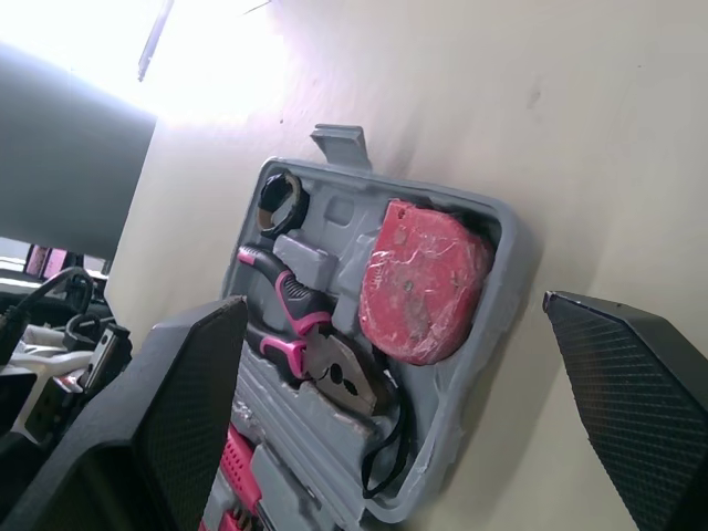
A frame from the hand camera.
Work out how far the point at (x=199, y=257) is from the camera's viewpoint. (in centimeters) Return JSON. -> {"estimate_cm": 40.7}
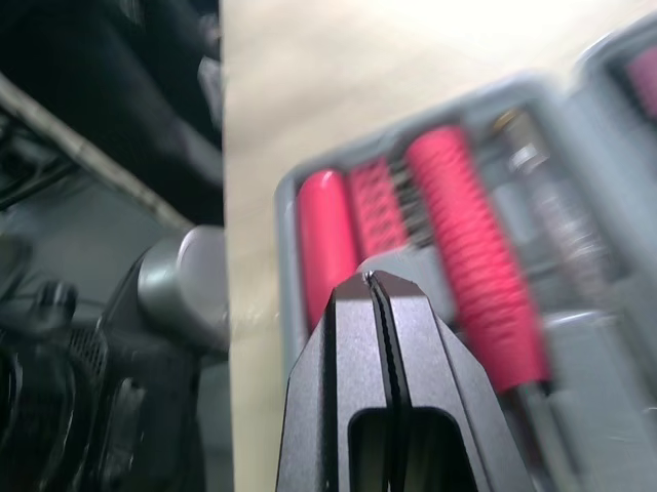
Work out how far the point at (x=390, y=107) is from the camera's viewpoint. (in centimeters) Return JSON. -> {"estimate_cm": 21.1}
